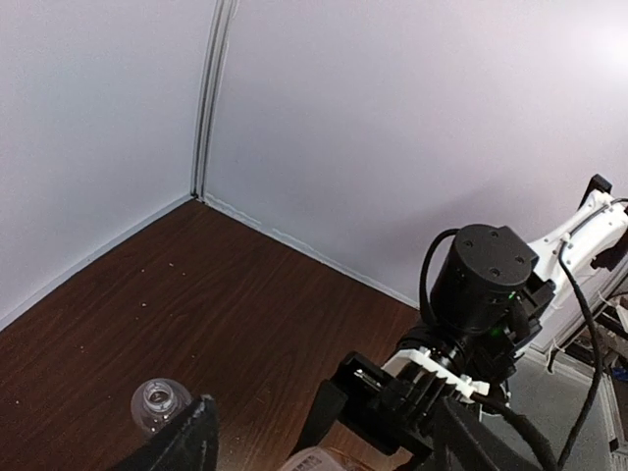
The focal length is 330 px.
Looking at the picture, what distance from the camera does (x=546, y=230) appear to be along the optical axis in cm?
55.9

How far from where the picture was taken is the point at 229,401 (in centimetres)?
43.3

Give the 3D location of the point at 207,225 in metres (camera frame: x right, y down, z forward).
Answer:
(-0.267, -0.047, 0.734)

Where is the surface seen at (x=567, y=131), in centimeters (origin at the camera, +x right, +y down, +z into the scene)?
(44.4, -20.6, 46.1)

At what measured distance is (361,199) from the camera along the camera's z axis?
0.70 meters

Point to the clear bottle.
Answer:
(160, 402)

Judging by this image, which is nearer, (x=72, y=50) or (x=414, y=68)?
(x=72, y=50)

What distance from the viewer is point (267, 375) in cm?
48.7

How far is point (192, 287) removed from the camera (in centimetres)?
58.1

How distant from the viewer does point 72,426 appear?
31.4 cm

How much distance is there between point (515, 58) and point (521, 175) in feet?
0.71

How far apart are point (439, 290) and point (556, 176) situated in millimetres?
487

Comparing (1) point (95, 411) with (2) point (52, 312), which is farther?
(2) point (52, 312)

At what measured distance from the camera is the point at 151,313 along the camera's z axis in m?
0.51

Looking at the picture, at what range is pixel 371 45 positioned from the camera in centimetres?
53.6

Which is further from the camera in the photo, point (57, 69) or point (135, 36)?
point (135, 36)

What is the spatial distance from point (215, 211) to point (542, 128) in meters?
0.74

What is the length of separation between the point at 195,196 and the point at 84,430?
64.4cm
